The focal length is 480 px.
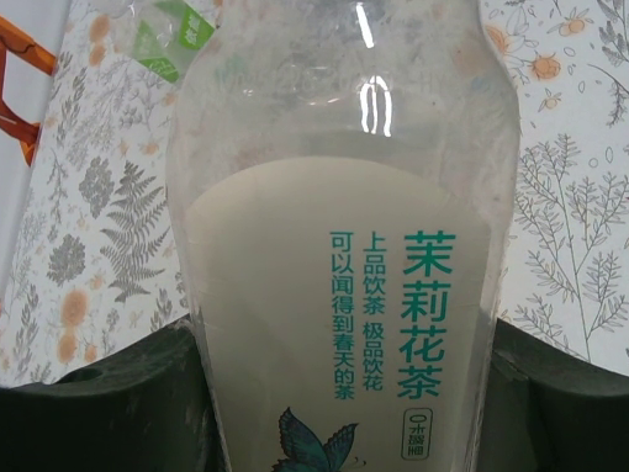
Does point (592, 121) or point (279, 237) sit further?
point (592, 121)

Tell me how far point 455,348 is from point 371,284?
0.058 ft

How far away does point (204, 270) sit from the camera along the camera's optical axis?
76 mm

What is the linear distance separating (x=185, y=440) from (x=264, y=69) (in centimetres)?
6.1

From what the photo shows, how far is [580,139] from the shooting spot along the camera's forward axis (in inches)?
13.03

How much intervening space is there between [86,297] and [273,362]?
1.696 feet

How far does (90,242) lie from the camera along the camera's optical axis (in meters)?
0.550

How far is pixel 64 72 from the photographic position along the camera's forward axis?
2.124 ft

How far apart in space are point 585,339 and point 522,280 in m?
0.054

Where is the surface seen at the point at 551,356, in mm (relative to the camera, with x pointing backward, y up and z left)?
(-84, -21, -42)

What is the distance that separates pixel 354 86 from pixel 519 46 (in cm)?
36.2

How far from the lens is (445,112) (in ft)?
0.217

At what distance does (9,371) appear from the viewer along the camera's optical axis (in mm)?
568

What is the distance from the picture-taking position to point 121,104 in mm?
576

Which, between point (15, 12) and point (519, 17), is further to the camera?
point (15, 12)

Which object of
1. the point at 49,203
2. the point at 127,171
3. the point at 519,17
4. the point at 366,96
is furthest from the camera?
the point at 49,203

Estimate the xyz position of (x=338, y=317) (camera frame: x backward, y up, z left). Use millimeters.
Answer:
(-72, -12, -4)

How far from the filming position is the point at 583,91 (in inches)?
13.23

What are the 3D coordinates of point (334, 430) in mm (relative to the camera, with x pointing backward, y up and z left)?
(-80, -32, -3)

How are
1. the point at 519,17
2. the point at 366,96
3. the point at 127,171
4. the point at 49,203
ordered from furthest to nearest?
1. the point at 49,203
2. the point at 127,171
3. the point at 519,17
4. the point at 366,96

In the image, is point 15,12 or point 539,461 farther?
point 15,12

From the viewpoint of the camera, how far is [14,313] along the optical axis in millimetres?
586
